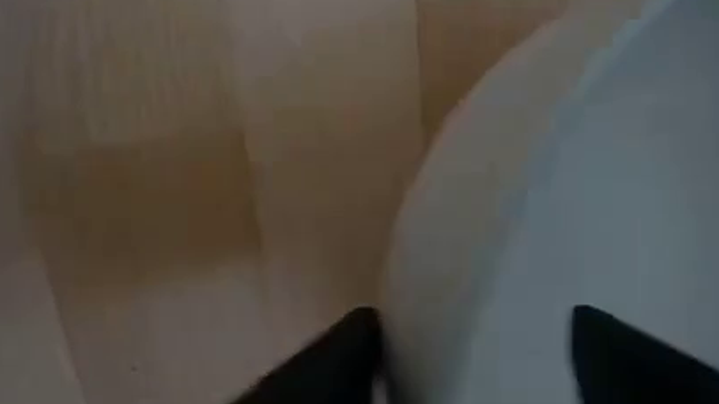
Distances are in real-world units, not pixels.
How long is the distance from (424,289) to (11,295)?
0.097 m

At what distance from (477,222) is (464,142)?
1.7 centimetres

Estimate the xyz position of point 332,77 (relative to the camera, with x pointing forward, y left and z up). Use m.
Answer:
(0.145, 0.006, 0.031)

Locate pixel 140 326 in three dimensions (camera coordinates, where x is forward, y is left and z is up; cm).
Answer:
(14.1, 5.2, -3.0)

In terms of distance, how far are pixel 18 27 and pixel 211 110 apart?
0.128 ft

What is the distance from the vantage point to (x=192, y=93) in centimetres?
13.5

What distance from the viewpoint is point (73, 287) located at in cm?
13.4

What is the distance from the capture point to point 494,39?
6.25 inches

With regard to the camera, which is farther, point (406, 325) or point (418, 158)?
point (418, 158)

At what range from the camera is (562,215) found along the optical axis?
0.137m

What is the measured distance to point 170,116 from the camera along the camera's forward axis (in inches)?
5.28

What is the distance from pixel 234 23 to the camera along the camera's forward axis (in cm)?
13.5

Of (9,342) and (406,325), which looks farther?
(9,342)

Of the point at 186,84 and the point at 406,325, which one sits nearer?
the point at 406,325

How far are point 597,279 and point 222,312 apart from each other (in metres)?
0.097

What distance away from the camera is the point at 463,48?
15.6 cm

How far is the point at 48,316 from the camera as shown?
5.25 inches

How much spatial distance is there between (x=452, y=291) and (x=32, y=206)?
9.8 cm

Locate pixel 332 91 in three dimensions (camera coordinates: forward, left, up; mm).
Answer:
(146, 6, 27)

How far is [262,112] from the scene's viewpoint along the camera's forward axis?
0.141 m
